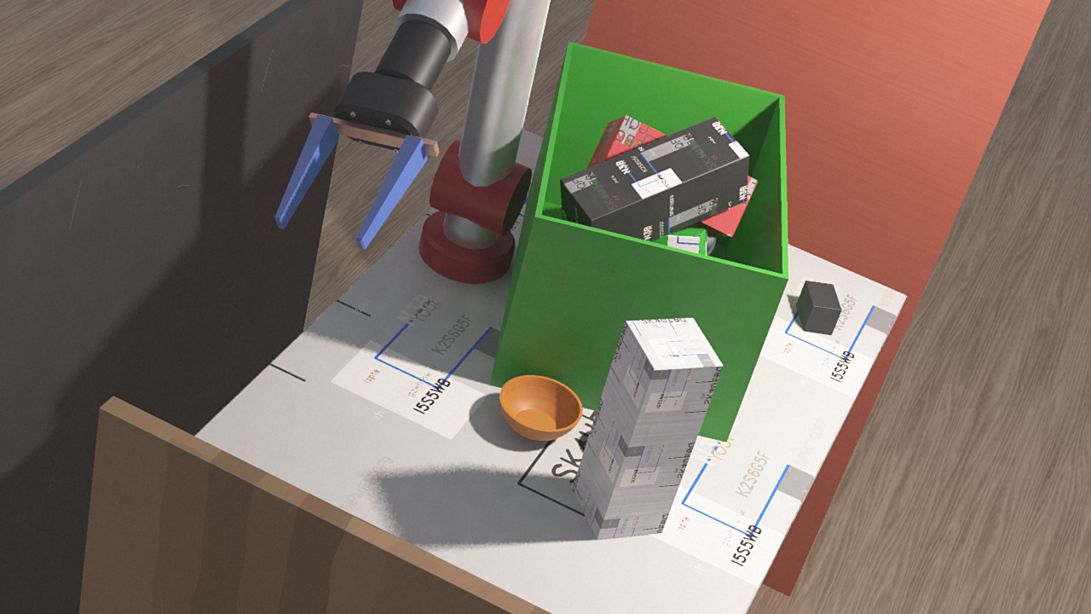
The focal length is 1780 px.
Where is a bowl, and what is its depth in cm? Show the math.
Position in the image: (539, 407)
Edges: (501, 408), (582, 408)
Size in the image = 582 − 501 = 81 px
Real size ≈ 8.4 cm
Distance from the camera = focal length × real size ÷ size in the image = 1780 × 8.4 ÷ 81 = 184.6 cm
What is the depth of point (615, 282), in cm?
179.0
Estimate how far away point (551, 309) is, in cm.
181.7
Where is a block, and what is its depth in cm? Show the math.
Position in the image: (818, 308)
Edges: (815, 333), (822, 283)
Size in the image = √((822 − 815)² + (333 − 283)²) = 50 px
Real size ≈ 6.1 cm
Distance from the camera = focal length × real size ÷ size in the image = 1780 × 6.1 ÷ 50 = 217.2 cm
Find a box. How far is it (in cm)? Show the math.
Position in the image: (645, 426)
Edges: (612, 538), (682, 318)
Size in the image = √((682 − 612)² + (538 − 318)²) = 231 px
Real size ≈ 23.2 cm
Distance from the camera = focal length × real size ÷ size in the image = 1780 × 23.2 ÷ 231 = 178.8 cm
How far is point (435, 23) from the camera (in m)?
1.591
